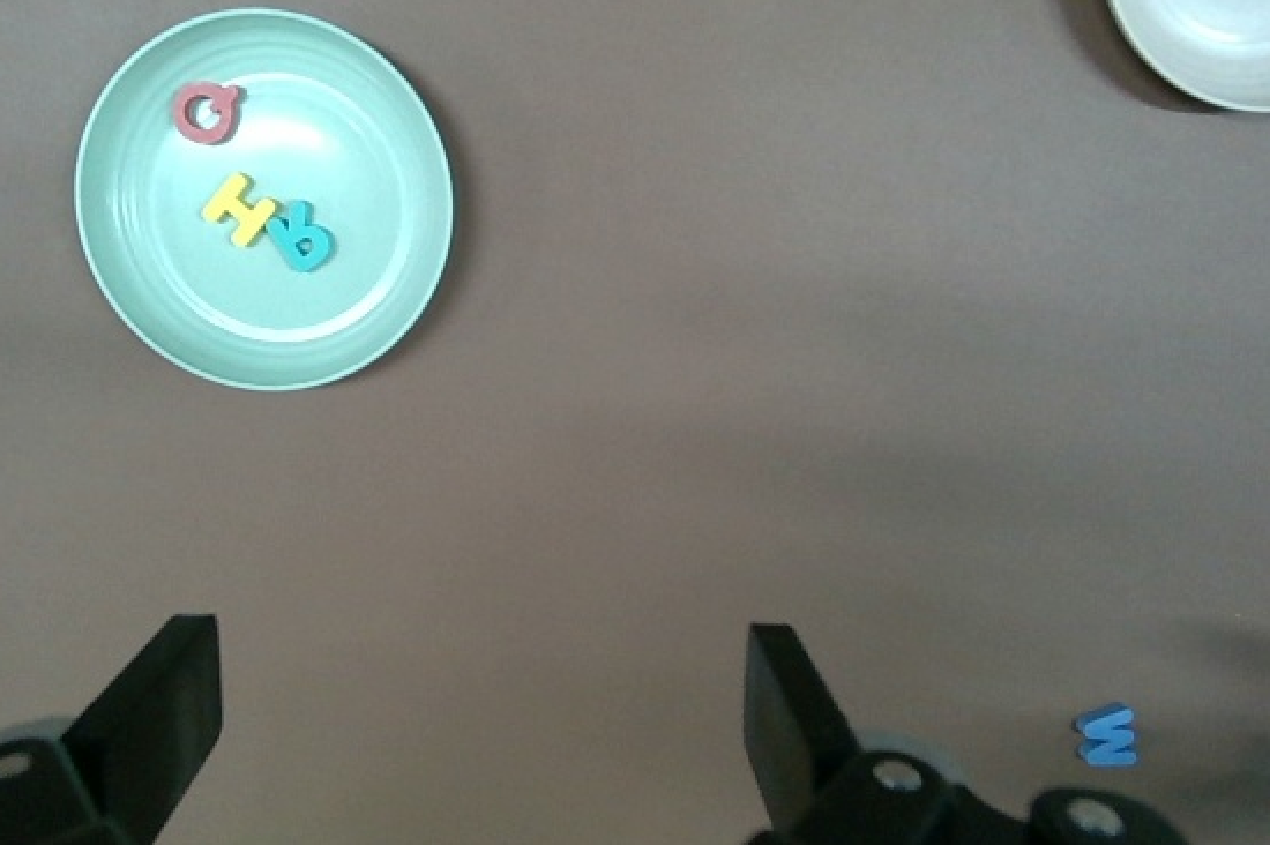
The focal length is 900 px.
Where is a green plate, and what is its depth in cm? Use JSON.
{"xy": [335, 139], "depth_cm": 48.0}
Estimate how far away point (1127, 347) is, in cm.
51.6
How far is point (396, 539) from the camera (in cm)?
52.8
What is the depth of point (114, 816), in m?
0.114
